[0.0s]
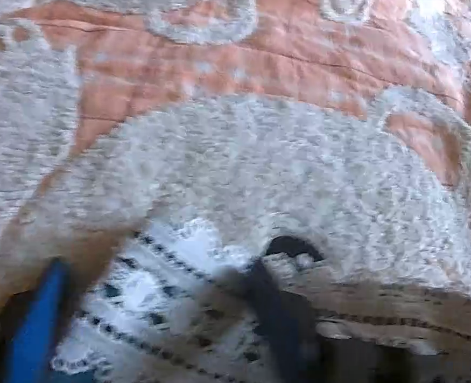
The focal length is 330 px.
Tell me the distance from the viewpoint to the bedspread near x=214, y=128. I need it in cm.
15.5 centimeters

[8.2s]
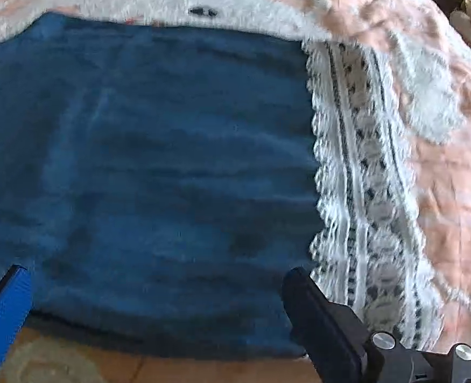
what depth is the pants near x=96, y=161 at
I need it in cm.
16.2 centimeters

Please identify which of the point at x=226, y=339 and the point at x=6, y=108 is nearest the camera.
the point at x=226, y=339

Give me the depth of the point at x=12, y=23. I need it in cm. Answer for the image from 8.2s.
26.7 centimeters

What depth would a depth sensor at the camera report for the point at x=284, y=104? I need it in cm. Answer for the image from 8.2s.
19.4 centimeters

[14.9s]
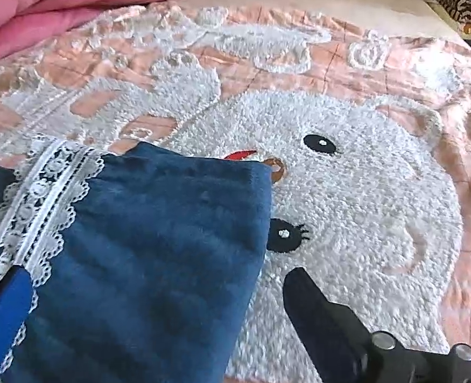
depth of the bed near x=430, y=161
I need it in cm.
27.5 centimeters

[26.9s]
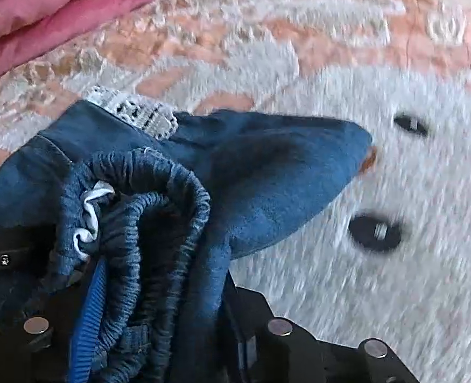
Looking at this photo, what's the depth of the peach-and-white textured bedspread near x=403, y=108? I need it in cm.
24.5 centimeters

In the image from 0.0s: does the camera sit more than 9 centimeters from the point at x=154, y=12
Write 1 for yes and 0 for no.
1

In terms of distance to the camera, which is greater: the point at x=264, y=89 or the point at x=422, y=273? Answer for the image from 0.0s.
the point at x=264, y=89

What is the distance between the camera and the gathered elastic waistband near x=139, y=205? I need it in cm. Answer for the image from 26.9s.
10.7 centimeters

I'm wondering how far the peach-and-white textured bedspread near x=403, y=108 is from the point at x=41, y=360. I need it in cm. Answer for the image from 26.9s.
28.3 centimeters

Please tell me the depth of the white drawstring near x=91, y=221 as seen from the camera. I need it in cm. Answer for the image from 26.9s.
10.3 centimeters

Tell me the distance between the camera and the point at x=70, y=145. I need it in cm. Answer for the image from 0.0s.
13.6 centimeters

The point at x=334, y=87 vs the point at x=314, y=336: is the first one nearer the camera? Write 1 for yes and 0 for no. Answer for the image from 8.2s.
0

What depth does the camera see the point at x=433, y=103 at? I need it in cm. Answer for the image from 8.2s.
24.8 centimeters

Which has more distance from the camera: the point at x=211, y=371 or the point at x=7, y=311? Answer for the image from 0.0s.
the point at x=211, y=371

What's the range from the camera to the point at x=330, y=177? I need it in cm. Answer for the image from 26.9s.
13.5 centimeters

